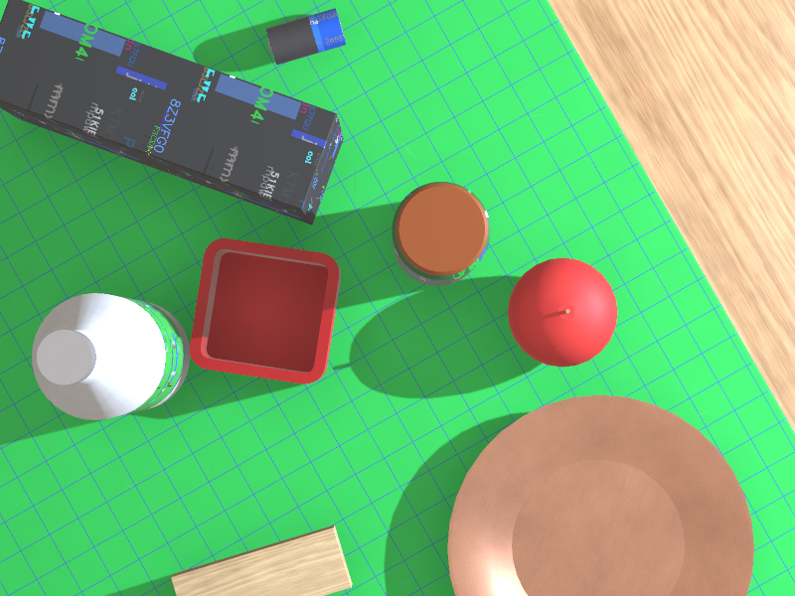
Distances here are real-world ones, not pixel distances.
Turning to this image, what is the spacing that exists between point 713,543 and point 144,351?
1.414 ft

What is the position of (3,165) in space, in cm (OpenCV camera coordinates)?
(-27.2, -9.1, 141.9)

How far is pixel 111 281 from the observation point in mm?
1417

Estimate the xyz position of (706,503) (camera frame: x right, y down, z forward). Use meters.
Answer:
(0.210, 0.140, 1.401)

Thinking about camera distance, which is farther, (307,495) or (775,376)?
(775,376)

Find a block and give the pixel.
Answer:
(273, 570)

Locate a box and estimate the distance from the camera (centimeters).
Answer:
(166,111), 126.7 centimeters

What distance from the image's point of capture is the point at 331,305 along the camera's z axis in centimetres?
137.0

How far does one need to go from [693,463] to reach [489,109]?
27.9 cm

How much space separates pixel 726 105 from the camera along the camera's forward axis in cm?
227.5

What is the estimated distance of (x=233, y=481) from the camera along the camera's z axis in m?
1.414

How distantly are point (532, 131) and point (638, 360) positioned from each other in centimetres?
17.4

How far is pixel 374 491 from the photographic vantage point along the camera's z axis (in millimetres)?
1414

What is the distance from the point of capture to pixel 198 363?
1.369 metres

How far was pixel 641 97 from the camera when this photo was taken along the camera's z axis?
227.5 centimetres

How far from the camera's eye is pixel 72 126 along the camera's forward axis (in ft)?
4.159

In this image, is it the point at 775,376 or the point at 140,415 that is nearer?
the point at 140,415

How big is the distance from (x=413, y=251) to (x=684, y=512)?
28.7 centimetres
